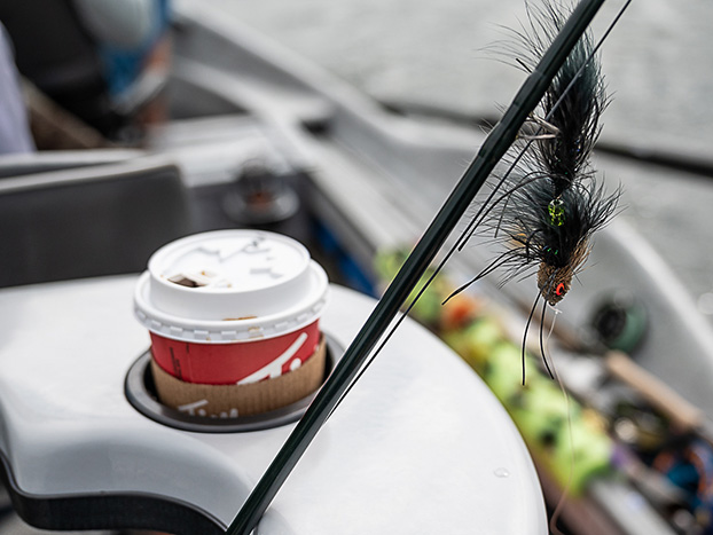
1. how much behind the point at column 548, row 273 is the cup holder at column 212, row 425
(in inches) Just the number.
2.9
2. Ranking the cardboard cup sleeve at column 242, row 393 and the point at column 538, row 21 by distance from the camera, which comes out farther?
cardboard cup sleeve at column 242, row 393
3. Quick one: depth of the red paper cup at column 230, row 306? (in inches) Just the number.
19.6
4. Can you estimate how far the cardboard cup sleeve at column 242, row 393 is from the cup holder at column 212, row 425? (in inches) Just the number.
0.8
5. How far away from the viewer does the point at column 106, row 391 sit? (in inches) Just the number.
21.3
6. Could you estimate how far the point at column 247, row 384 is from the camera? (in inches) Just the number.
20.2
